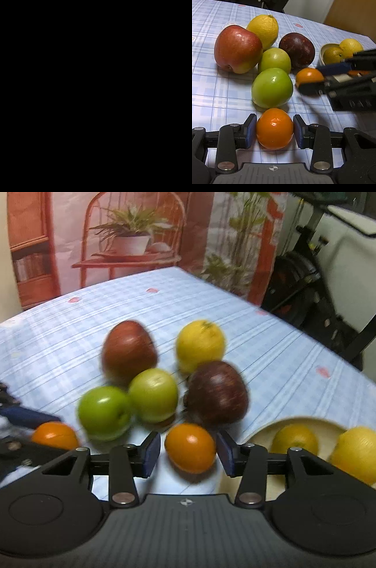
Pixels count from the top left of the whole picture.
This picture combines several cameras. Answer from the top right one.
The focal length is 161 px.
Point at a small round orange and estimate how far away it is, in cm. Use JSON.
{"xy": [274, 128], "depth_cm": 12.3}
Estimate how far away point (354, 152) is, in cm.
6.4
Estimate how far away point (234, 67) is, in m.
0.178
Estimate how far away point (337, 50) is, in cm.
25.7
